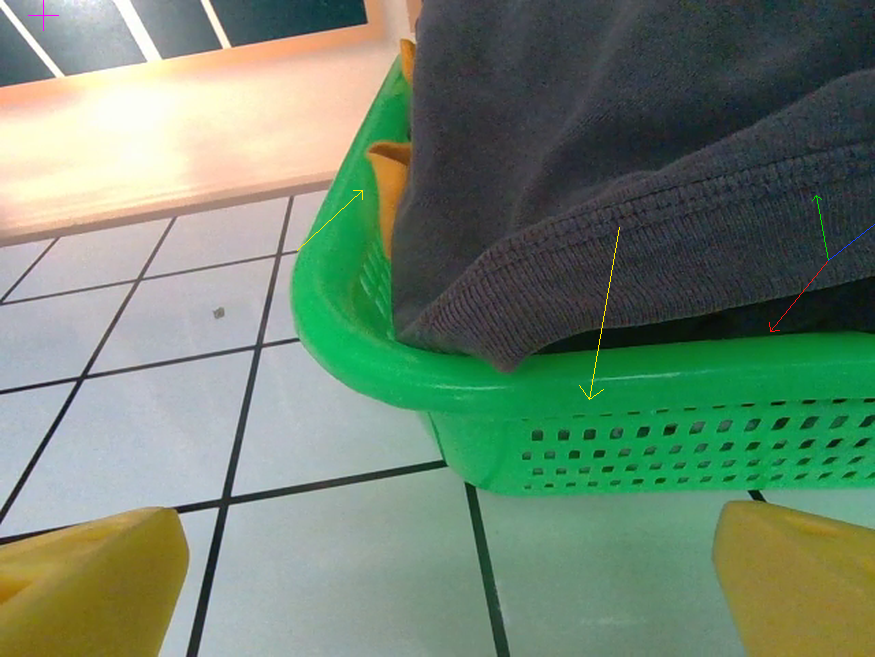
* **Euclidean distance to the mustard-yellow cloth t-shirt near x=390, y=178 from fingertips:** 14.3 cm
